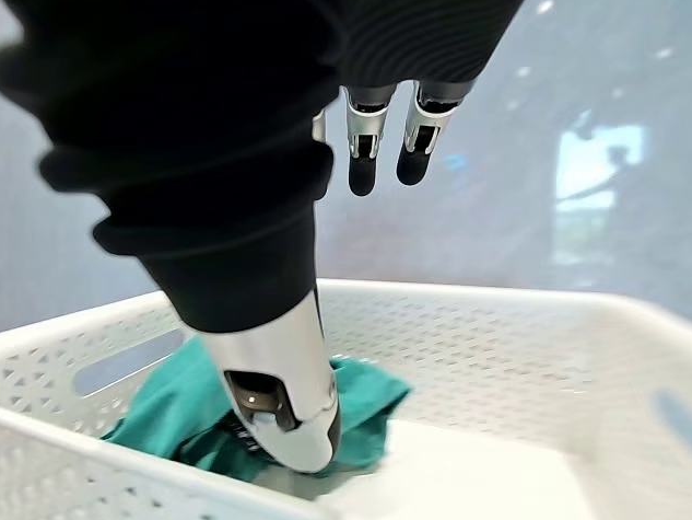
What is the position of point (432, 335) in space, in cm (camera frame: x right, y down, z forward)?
(7.0, 6.1, 28.1)

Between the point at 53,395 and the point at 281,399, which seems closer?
the point at 281,399

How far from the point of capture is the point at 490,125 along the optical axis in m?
0.442

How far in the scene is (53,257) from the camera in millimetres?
672

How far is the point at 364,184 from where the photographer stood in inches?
7.15

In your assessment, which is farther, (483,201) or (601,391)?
(483,201)

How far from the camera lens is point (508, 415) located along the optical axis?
0.274 m

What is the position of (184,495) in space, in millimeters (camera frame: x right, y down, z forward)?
(-50, 73, 101)

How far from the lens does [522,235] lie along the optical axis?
1.466ft

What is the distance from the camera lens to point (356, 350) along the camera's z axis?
0.982ft

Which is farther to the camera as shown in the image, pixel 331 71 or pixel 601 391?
pixel 601 391

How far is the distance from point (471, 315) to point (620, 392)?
3.98 inches

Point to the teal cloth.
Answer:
[173, 417]

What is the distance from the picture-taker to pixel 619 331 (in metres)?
0.235

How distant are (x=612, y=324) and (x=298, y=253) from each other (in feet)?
0.856

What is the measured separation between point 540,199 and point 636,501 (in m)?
0.326

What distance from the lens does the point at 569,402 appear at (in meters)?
0.259

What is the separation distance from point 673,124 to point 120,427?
56.9cm
